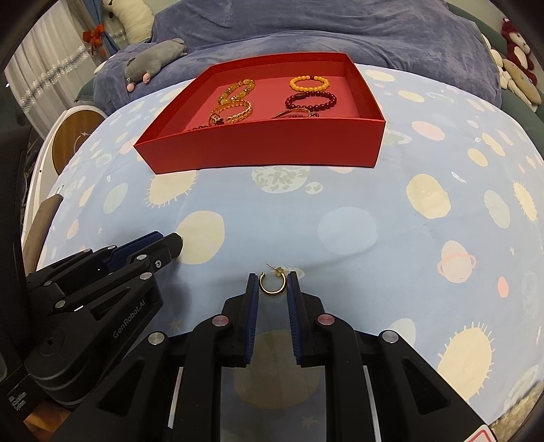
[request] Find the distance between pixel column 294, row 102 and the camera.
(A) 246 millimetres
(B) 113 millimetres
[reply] A
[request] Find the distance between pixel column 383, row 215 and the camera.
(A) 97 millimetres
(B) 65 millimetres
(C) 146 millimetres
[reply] C
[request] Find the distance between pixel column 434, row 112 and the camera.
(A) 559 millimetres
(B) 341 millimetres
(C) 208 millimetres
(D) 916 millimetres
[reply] C
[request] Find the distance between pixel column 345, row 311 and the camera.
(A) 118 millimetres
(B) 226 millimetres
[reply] A
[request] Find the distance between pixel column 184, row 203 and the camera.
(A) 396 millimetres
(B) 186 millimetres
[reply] B
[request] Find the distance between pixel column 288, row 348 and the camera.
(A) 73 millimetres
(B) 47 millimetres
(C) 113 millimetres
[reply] C
